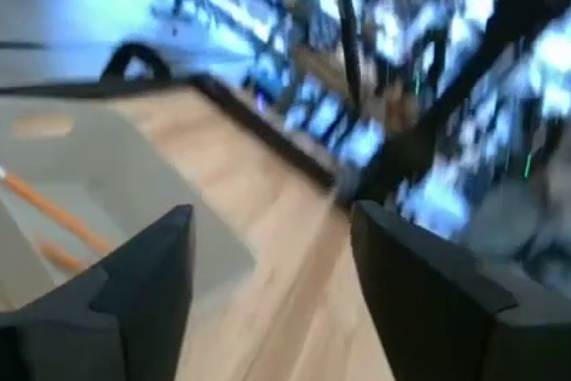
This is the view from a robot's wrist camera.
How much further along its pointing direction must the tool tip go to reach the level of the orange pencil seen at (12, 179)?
About 6.7 in
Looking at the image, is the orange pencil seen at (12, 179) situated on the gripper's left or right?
Left
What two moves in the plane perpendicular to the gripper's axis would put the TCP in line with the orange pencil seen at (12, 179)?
5.9 in left, then 2.6 in down
